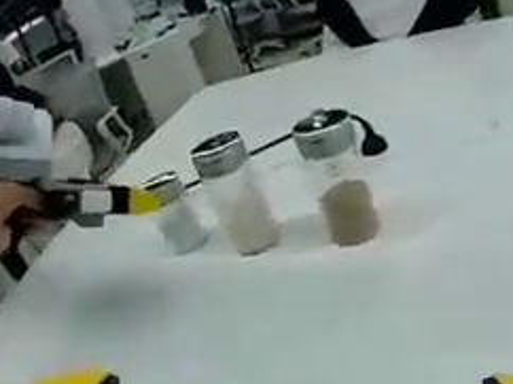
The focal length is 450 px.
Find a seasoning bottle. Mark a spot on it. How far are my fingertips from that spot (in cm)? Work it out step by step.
Where the fingertips would meet: at (337, 362), depth ≈ 12.8 cm
Seasoning bottle: at (223, 166), depth ≈ 42.3 cm
Ahead = object depth - fingertip depth = 42.3 - 12.8 = 29.5 cm
Right of the fingertips ≈ -8.5 cm
Down from the fingertips ≈ -6.9 cm
Total distance = √(ahead² + right² + down²) = √(29.5² + (-8.5)² + (-6.9)²) = 31.5 cm
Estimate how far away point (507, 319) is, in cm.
29.1
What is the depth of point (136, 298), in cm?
46.2
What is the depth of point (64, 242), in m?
0.650
